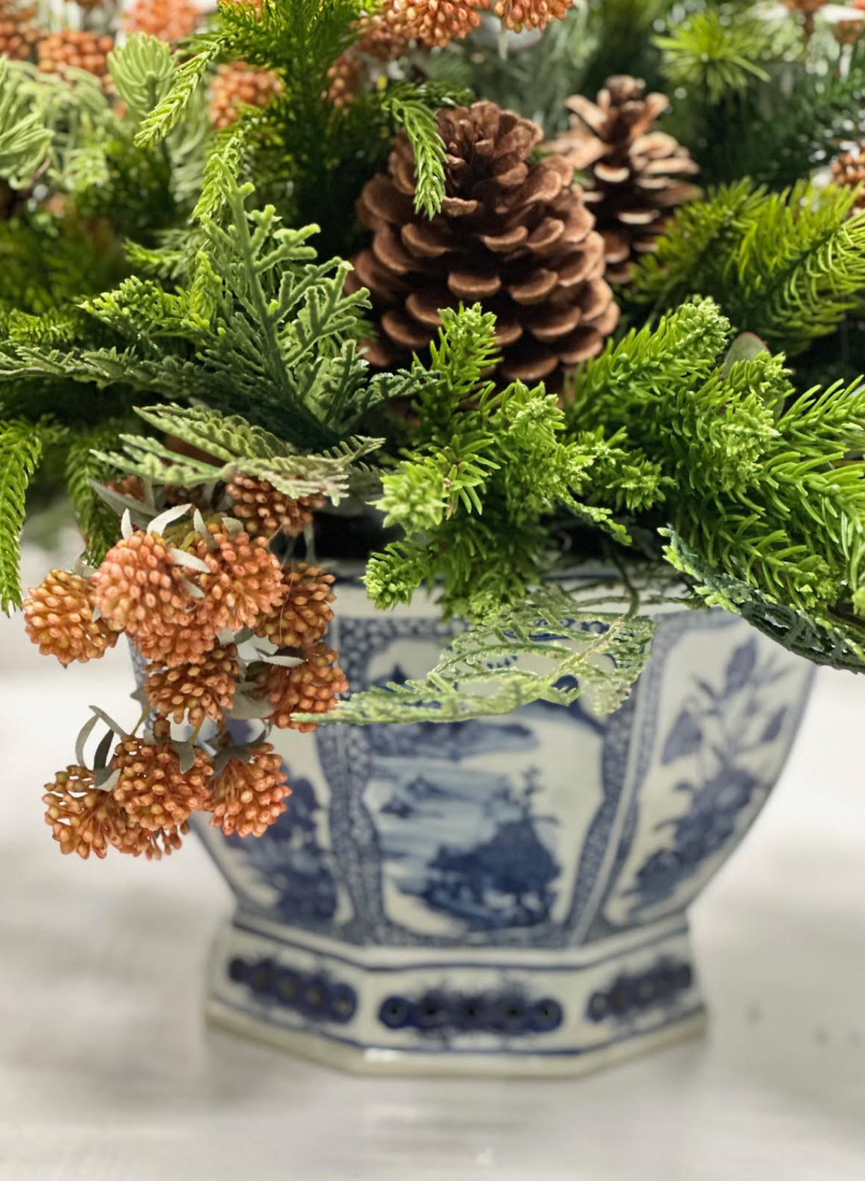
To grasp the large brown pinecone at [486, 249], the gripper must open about 0.080 m.
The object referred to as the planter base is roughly 0.172 m long.
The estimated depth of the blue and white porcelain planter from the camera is 0.667 m.
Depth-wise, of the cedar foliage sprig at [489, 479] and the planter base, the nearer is the cedar foliage sprig.
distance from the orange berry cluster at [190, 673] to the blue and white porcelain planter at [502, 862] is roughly 0.178 m
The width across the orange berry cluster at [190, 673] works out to 0.082 m.
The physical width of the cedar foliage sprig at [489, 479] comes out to 0.082 m.
